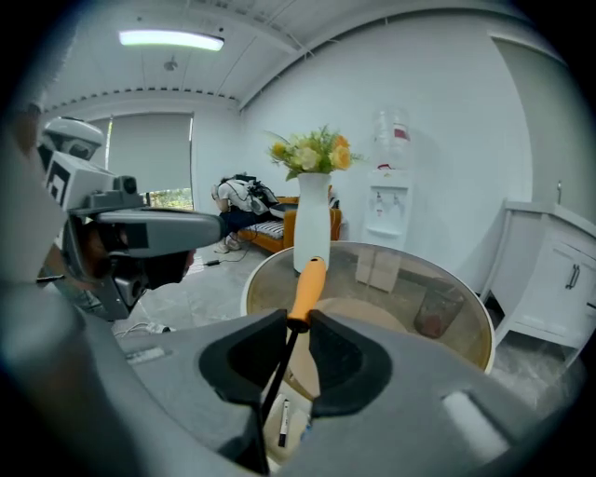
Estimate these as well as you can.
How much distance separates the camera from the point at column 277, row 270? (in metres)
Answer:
~0.38m.
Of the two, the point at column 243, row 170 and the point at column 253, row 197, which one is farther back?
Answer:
The point at column 243, row 170.
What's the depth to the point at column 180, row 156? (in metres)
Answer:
~2.11m.
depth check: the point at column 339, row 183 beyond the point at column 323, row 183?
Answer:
Yes.
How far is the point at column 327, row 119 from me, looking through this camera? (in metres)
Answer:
~1.29m.
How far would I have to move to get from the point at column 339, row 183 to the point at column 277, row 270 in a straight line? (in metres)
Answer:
~1.30m.
